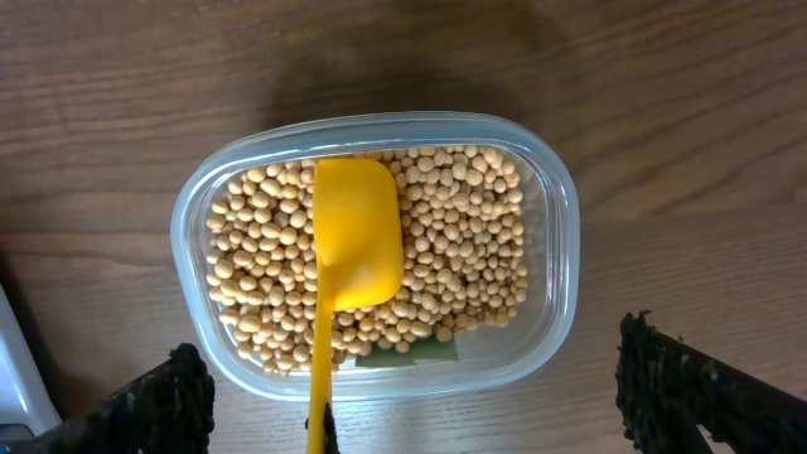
[request] Along the approach axis, how far is the yellow scoop at (357,233) ahead of the jaws? A rough figure will do.
[reply] 3 inches
[request] What is the forward (approach-axis) distance from the jaw tips to the beans at (460,240)? A rough figure will do.
[reply] 4 inches
[request] to reach the yellow scoop at (357,233) do the jaws go right? True or false?
[reply] False
